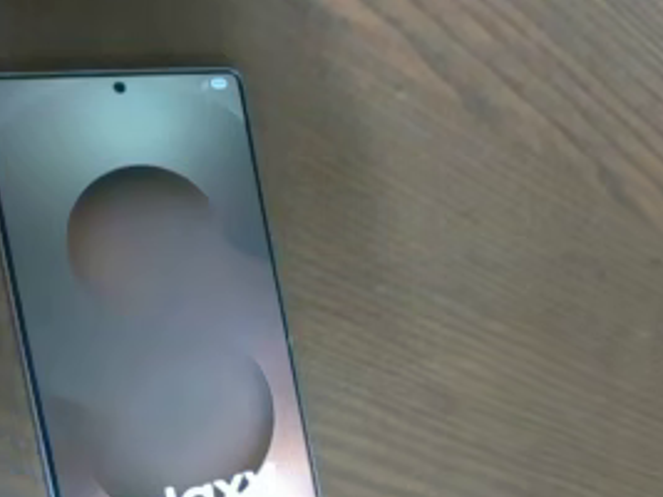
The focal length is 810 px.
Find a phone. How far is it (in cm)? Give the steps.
Pixel: (117, 147)
Endpoints: (25, 367), (283, 318)
Apparent size = √((283 − 25)² + (367 − 318)²) = 263 px
Physical size ≈ 7.5 cm
Distance from the camera = focal length × physical size / apparent size = 810 × 7.5 / 263 = 23.1 cm
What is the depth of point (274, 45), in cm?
27.7
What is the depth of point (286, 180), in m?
0.277
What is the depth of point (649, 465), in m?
0.376
